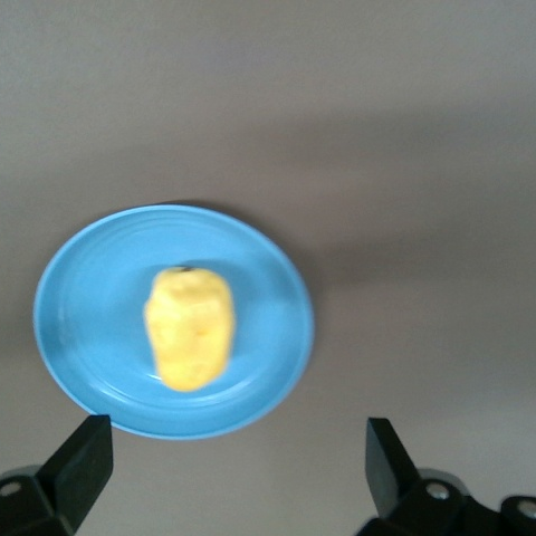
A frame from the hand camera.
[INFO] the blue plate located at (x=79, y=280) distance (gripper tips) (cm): 20.2
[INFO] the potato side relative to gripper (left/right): left
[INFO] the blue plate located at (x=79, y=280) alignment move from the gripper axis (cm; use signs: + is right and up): [-12.7, 3.4]
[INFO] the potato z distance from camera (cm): 28.3
